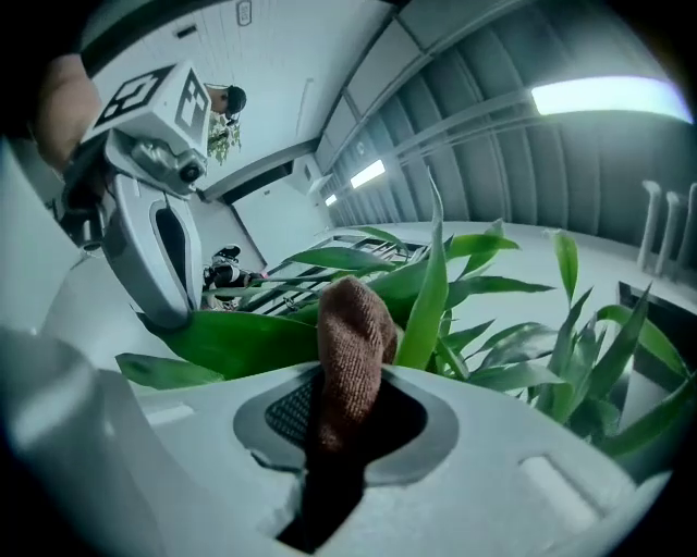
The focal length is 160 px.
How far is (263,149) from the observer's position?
2676 millimetres

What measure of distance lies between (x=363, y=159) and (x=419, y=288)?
332.9 centimetres

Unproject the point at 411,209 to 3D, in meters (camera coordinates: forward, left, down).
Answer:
(2.477, -0.988, -1.114)

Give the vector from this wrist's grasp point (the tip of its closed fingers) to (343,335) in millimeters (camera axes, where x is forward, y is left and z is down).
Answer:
(-25, -3, -23)

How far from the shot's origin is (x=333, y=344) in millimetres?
80

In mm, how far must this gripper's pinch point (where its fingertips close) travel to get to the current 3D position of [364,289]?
50

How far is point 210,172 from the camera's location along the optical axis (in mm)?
2296

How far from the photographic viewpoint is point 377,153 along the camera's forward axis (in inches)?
91.48

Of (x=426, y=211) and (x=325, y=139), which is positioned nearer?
(x=426, y=211)

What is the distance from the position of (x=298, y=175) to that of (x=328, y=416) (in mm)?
4848

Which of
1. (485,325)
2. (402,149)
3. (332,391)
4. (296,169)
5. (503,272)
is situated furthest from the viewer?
(296,169)

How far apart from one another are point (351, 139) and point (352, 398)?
3336 mm

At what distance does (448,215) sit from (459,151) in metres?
0.83

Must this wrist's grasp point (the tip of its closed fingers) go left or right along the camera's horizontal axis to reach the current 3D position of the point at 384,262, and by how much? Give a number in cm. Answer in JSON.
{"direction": "right", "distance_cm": 5.5}

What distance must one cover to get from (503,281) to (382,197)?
3151 mm

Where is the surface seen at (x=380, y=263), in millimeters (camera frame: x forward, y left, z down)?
(221, -41, -19)

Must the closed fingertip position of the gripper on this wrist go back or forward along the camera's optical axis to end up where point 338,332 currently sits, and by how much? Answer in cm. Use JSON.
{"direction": "back", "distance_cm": 2.4}

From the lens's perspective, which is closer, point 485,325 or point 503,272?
point 485,325

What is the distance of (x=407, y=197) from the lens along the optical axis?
7.826ft

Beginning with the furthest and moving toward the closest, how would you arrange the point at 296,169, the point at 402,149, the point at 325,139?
the point at 296,169
the point at 325,139
the point at 402,149

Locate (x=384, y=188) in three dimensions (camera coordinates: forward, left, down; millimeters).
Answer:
(2715, -621, -1603)

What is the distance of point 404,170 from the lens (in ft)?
6.92

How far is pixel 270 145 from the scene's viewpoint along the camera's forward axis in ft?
8.73

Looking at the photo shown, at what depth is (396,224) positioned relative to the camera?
2847 millimetres

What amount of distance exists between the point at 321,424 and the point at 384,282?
0.414 feet

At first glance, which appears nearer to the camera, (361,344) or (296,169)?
(361,344)

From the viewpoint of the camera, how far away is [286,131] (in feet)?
8.03
